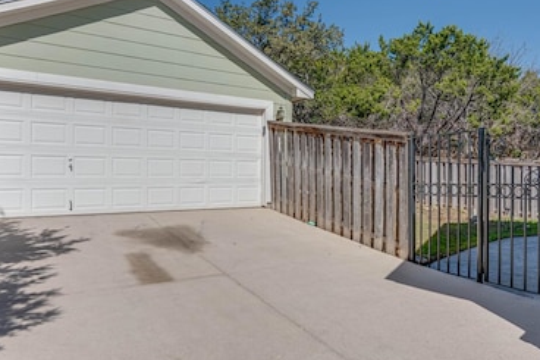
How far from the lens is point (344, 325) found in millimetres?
3708

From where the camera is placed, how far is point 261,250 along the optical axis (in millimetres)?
6194

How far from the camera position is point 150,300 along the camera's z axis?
4.33 meters

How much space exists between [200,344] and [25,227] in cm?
490

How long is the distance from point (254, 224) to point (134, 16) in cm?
450

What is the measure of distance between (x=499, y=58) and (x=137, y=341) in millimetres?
13970

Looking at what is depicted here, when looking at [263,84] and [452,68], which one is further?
[452,68]

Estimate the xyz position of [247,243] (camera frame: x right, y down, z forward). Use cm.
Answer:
(-30, 91, 657)

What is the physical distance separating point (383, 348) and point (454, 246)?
15.1ft

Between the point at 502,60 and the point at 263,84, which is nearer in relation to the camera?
the point at 263,84

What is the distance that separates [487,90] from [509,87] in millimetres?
669

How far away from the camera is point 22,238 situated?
650 centimetres

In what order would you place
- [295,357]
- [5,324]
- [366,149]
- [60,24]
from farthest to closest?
[60,24]
[366,149]
[5,324]
[295,357]

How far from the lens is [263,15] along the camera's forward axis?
2340 cm

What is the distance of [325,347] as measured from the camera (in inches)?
130

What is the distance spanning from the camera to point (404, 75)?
1315 centimetres

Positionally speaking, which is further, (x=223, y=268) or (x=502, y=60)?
(x=502, y=60)

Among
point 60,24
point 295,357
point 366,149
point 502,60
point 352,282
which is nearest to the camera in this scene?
point 295,357

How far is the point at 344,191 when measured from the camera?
7038 millimetres

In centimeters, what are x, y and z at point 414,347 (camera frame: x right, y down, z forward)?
(109, 125, 327)

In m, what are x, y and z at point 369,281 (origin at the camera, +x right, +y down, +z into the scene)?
(1.12, 1.13, 4.94)

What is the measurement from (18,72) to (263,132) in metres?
4.41

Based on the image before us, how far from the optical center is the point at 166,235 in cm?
688
